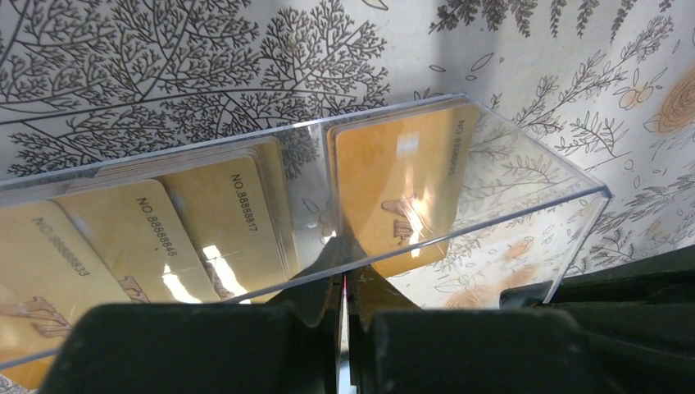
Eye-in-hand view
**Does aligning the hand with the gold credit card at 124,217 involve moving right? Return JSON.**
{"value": false}

